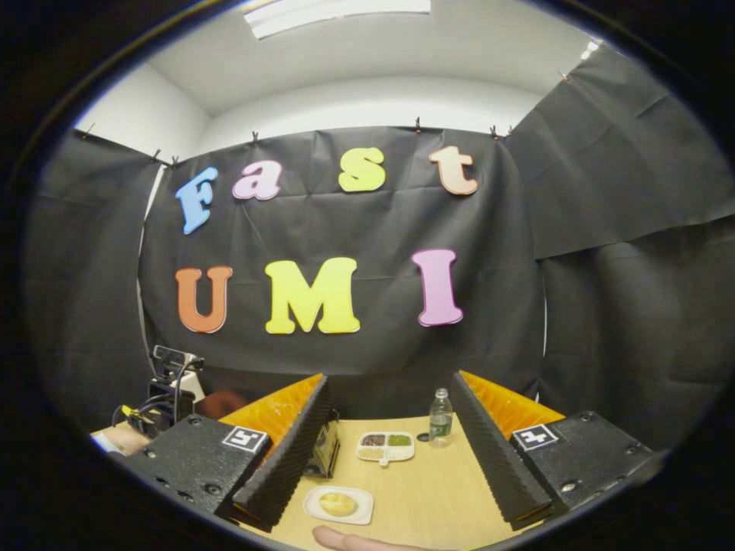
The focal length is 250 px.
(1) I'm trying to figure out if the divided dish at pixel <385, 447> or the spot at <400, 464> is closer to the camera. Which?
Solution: the spot at <400, 464>
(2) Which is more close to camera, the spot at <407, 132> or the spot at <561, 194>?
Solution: the spot at <561, 194>
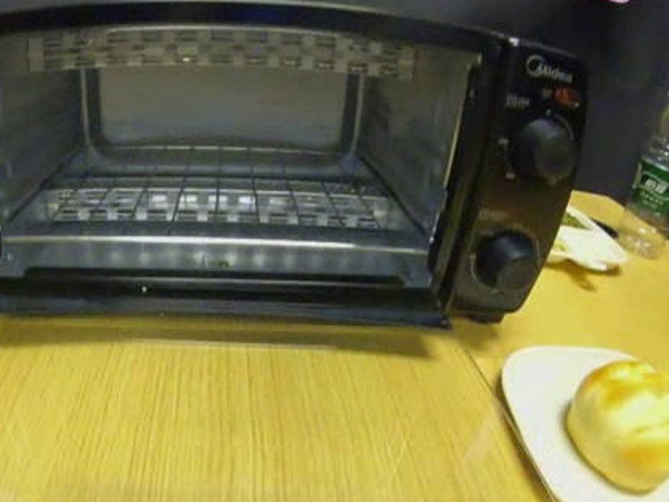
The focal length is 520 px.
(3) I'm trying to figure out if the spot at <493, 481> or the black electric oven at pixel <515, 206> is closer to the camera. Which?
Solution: the spot at <493, 481>
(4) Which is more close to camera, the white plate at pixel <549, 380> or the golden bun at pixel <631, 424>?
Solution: the golden bun
